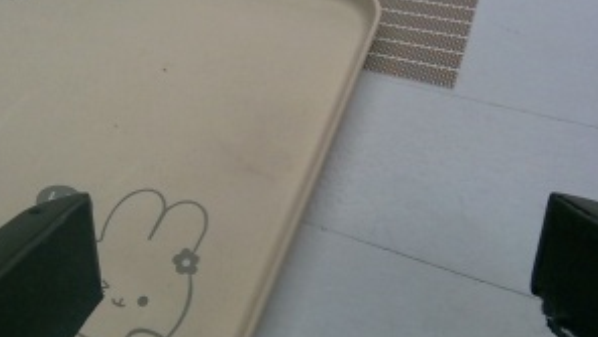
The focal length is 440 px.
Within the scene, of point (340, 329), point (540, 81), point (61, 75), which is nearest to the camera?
point (340, 329)

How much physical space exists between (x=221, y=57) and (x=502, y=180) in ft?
0.53

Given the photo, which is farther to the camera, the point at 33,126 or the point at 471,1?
the point at 471,1

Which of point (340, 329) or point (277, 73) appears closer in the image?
point (340, 329)

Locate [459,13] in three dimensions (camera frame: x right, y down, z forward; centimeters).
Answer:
(9.2, -9.0, 26.1)

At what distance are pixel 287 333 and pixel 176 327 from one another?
45 millimetres

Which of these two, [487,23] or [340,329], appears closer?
[340,329]

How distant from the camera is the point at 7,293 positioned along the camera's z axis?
0.195 feet

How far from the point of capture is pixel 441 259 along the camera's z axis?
18.4 centimetres

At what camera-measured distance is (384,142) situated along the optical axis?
0.710 ft

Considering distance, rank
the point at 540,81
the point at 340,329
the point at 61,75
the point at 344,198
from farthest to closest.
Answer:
the point at 61,75, the point at 540,81, the point at 344,198, the point at 340,329

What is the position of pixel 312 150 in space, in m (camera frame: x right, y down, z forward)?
(0.006, -0.009, 0.214)

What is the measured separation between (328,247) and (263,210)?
0.03 metres

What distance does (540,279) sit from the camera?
3.68 inches

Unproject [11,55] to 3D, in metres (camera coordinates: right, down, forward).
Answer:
(-0.182, -0.072, 0.269)

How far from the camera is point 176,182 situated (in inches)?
8.24

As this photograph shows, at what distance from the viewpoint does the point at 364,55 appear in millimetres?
229

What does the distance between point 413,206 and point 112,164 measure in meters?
0.15

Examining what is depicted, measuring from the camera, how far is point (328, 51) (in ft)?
0.81

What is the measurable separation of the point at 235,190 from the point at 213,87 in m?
0.07

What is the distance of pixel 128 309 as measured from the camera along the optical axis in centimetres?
17.7

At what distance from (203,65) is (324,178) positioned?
0.10 meters

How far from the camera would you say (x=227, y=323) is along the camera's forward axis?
6.79 inches
